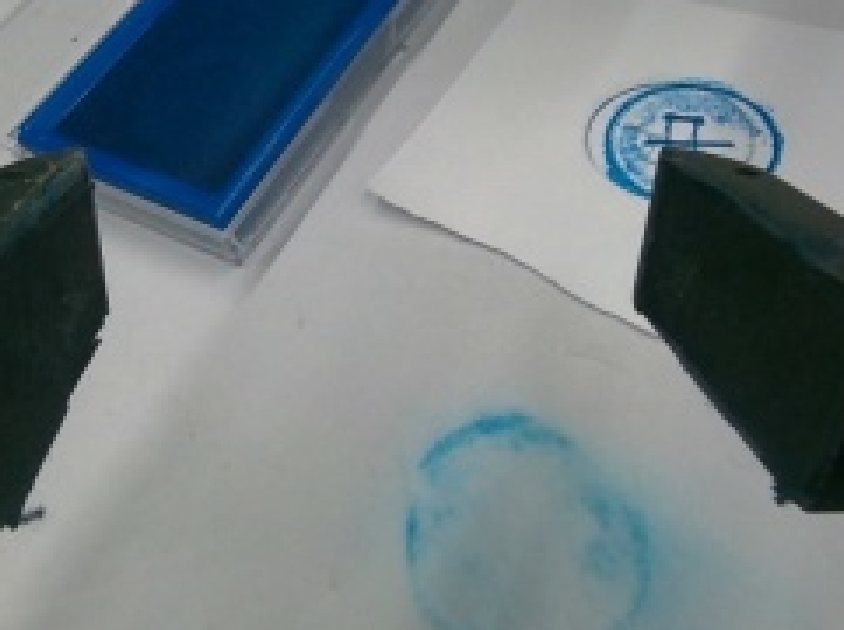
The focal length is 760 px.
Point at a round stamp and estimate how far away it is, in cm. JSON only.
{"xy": [695, 113], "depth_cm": 19.4}
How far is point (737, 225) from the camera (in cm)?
8.6
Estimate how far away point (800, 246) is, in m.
0.077
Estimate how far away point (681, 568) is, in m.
0.138
